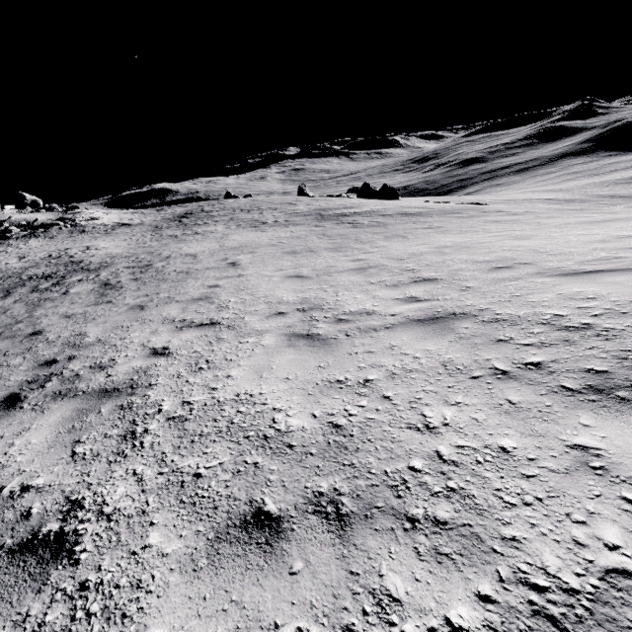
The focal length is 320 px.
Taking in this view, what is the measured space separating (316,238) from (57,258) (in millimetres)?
22293

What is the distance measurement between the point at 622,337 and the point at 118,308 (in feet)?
32.1

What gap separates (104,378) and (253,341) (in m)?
2.10

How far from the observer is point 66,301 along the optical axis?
10984 millimetres

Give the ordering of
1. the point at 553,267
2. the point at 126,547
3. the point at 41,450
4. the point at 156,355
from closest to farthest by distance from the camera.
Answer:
the point at 126,547, the point at 41,450, the point at 156,355, the point at 553,267

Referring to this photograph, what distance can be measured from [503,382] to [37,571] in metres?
3.17

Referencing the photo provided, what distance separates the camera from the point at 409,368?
2947 millimetres

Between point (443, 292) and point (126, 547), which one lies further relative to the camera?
point (443, 292)

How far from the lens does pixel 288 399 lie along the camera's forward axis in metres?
2.82

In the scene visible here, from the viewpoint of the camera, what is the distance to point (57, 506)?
221 cm

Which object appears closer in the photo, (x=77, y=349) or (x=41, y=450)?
(x=41, y=450)

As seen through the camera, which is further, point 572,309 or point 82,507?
point 572,309

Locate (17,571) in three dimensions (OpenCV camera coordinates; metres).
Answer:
(-1.69, 1.44, 1.79)

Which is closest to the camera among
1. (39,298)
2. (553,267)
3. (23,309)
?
(553,267)

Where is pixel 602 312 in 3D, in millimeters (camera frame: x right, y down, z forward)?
(2736, -33, 3014)

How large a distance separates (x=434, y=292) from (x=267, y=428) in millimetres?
3837

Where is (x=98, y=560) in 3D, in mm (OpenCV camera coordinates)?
(-1190, 1335, 1727)

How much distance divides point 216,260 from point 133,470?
1170 cm

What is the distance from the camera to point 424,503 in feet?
5.20

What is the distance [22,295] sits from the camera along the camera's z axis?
45.2 feet

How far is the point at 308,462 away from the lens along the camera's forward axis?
2.02m

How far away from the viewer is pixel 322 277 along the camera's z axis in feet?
25.3

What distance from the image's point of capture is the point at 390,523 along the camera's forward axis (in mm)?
1527
